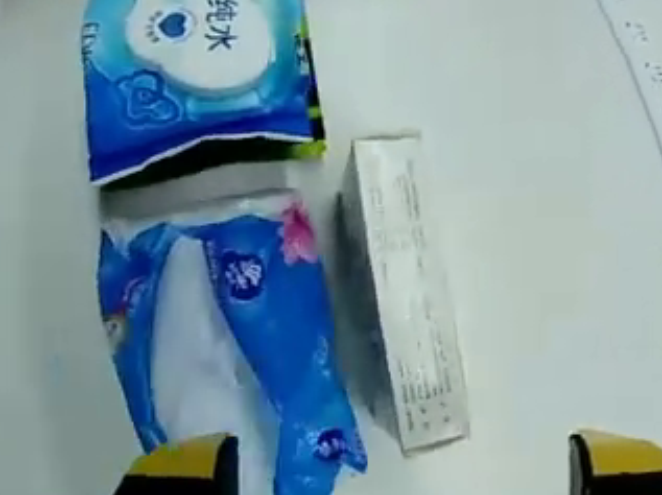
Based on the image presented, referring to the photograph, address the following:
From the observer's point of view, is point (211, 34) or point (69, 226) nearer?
point (211, 34)

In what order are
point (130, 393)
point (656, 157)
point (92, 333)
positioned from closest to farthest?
point (130, 393)
point (92, 333)
point (656, 157)

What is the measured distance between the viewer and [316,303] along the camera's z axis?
0.17m

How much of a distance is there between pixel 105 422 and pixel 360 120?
0.683ft

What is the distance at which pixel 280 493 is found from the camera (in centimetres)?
14.0

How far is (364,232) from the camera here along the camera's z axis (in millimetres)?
157

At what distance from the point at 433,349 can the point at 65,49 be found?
0.28m

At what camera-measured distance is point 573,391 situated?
21.4cm

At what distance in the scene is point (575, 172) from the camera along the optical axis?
0.24 m

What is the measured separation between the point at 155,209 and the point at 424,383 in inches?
6.03

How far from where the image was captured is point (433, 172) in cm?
23.0

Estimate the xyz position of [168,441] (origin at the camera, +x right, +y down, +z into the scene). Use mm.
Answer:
(-59, 67, 137)

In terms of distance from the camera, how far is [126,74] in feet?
0.56

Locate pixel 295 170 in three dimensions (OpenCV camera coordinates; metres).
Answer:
(-0.019, -0.039, 0.222)

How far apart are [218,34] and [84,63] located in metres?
0.07

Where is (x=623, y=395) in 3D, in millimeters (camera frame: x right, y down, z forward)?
(176, 93, 215)

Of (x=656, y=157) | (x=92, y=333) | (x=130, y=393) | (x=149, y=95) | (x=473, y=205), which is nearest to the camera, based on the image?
(x=130, y=393)

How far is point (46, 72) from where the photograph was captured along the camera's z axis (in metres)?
0.22

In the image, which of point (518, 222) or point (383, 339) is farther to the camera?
point (518, 222)

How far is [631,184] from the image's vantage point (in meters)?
0.24

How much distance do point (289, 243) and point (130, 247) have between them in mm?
65

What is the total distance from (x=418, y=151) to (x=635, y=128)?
209 mm

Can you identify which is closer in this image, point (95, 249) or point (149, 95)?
point (149, 95)
